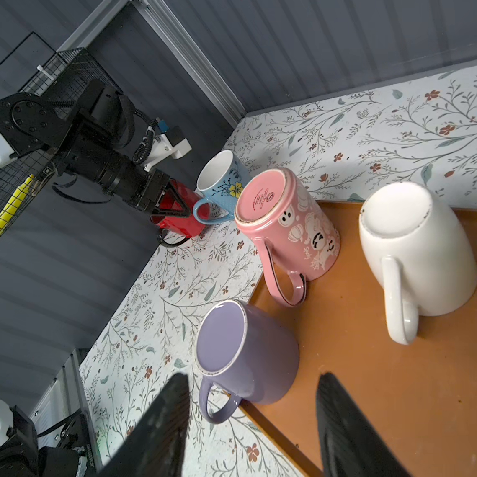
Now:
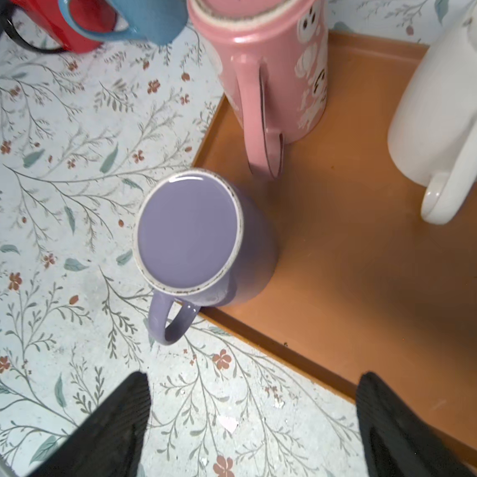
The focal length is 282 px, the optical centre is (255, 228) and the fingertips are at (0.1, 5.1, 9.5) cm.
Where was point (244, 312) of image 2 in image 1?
[271, 412]
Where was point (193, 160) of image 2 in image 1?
[252, 292]
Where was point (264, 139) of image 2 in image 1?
[278, 280]
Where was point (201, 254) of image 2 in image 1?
[223, 351]
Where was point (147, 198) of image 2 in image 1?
[206, 316]
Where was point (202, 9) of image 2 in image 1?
[237, 218]
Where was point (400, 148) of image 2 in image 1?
[379, 282]
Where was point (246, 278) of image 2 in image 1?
[269, 379]
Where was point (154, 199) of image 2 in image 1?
[208, 317]
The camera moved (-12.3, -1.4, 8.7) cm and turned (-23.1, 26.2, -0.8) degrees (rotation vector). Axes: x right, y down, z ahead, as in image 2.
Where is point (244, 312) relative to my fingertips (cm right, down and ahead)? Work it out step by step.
Same point in image 1: (271, 412)
Lens distortion: small
Without the rotation = (271, 412) rotated by (23.1, -26.2, 0.8) degrees = (140, 284)
Disparity in x = 140 - 244 = -104 px
Pixels from centre = 140 - 255 = -115 px
Depth = (focal length * move right - pixels from centre * move ahead) / disparity = (282 * (-12.3) - (-115) * 8.7) / (-104) = (-3468.6 - (-1000.5)) / (-104) = -2468.1 / (-104) = 23.7 cm
Right of the camera ~ -0.9 cm
Down from the camera ~ 6.6 cm
Offset = (right, down, depth) - fingertips = (-0.9, 6.6, 23.7) - (0.1, 5.1, 9.5) = (-1.0, 1.5, 14.2) cm
If I closed now, would that point be between the fingertips? no
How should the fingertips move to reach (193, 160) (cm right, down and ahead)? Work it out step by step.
Same point in image 1: (252, 292)
Lens distortion: small
Without the rotation = (252, 292) rotated by (23.1, -26.2, 0.8) degrees = (111, 174)
Disparity in x = 111 - 193 = -82 px
Pixels from centre = 111 - 255 = -144 px
Depth = (focal length * move right - pixels from centre * move ahead) / disparity = (282 * (-12.3) - (-144) * 8.7) / (-82) = (-3468.6 - (-1252.8)) / (-82) = -2215.8 / (-82) = 27.0 cm
Right of the camera ~ -6.0 cm
Down from the camera ~ -6.1 cm
Offset = (right, down, depth) - fingertips = (-6.0, -6.1, 27.0) - (0.1, 5.1, 9.5) = (-6.1, -11.2, 17.5) cm
If I closed now, would that point be between the fingertips? no
